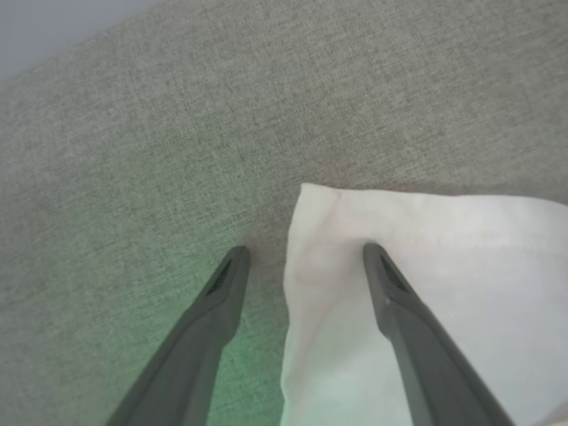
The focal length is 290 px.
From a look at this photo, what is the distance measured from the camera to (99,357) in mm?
125

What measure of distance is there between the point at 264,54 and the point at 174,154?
54 millimetres

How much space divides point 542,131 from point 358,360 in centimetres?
11.4

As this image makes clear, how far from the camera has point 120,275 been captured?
4.82 inches

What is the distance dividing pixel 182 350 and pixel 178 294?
0.057m

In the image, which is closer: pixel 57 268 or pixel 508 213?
pixel 508 213

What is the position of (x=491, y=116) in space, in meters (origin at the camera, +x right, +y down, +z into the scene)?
(0.081, -0.038, 0.104)

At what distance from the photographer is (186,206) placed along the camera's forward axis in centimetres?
11.8

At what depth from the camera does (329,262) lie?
4.17 inches

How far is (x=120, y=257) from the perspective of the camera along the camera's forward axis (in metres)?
0.122

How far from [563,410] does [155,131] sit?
19.2cm

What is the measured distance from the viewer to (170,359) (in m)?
0.064

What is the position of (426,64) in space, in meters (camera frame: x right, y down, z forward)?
(0.056, -0.059, 0.107)

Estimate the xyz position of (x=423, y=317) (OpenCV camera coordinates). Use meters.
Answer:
(0.034, 0.026, 0.068)

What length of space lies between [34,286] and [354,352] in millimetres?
133

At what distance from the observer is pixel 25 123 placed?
0.128 metres

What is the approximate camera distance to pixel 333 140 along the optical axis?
111 mm

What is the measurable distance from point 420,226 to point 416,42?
73 millimetres

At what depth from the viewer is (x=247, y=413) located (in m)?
0.119
